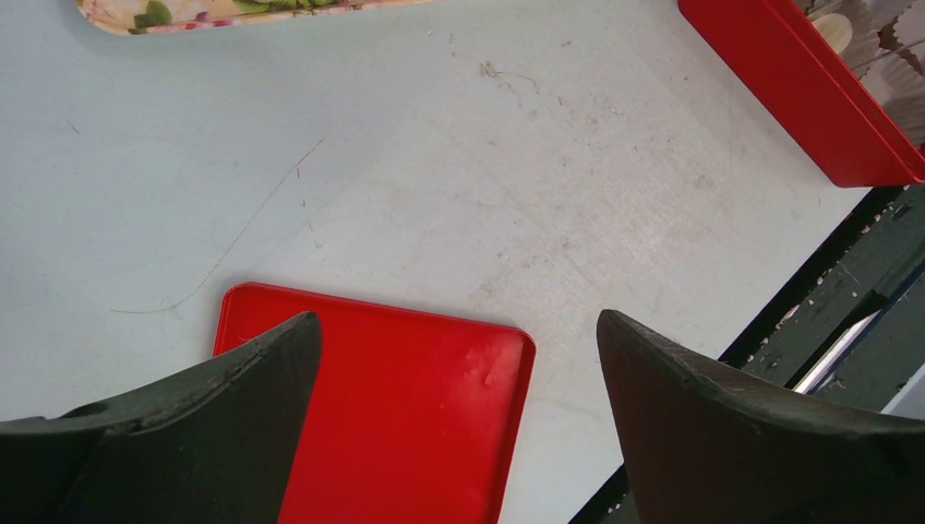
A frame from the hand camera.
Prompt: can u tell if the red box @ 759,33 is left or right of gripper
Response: Right.

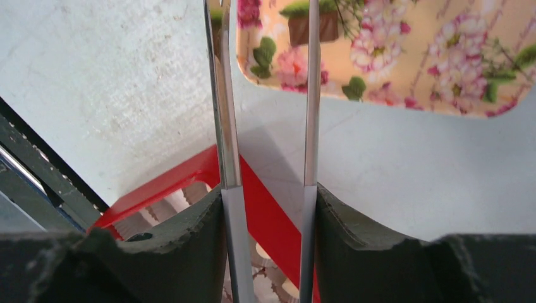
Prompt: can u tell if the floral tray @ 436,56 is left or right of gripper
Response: Right.

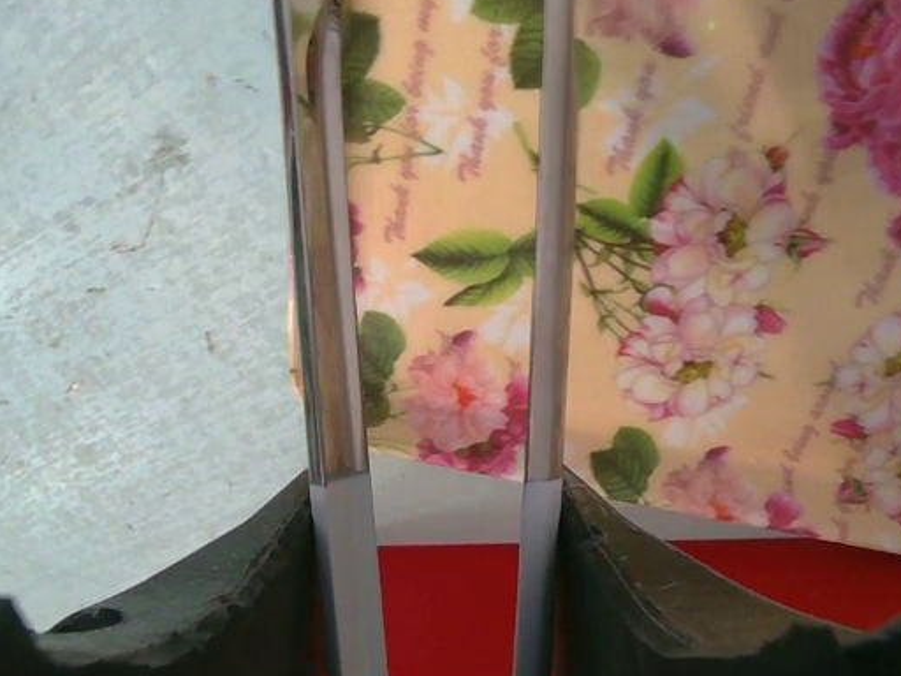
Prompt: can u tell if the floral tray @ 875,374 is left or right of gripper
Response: Right.

